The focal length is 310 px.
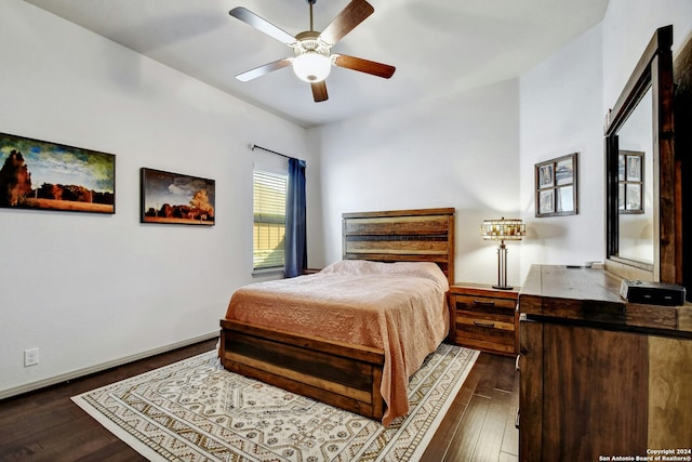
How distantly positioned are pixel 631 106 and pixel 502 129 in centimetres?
228

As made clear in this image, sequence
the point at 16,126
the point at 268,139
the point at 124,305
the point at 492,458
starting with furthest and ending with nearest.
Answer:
the point at 268,139
the point at 124,305
the point at 16,126
the point at 492,458

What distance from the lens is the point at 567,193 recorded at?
290 cm

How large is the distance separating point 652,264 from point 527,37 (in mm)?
2560

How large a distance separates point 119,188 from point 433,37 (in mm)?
3219

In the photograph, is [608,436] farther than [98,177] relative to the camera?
No

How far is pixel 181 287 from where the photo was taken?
3.39m

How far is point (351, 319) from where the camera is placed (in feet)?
7.11

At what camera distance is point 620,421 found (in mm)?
913

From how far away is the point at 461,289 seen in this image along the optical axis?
11.0 ft

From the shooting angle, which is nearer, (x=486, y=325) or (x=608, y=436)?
(x=608, y=436)

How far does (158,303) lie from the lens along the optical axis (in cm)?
319

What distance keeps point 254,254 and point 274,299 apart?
1.86 metres

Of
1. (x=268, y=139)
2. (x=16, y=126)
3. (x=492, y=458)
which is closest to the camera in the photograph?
(x=492, y=458)

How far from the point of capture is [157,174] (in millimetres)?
3195

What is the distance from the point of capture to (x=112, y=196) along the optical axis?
2.86m

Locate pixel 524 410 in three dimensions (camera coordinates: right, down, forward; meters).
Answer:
(0.59, 0.59, 1.02)

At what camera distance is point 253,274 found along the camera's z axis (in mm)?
4207

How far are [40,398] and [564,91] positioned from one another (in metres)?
5.08

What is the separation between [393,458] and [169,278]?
2.75 metres

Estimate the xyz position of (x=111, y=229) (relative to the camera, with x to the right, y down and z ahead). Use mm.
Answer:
(-2150, -10, 2863)

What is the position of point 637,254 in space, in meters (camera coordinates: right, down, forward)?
(1.34, 0.11, 1.44)

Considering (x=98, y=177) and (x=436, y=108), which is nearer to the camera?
(x=98, y=177)
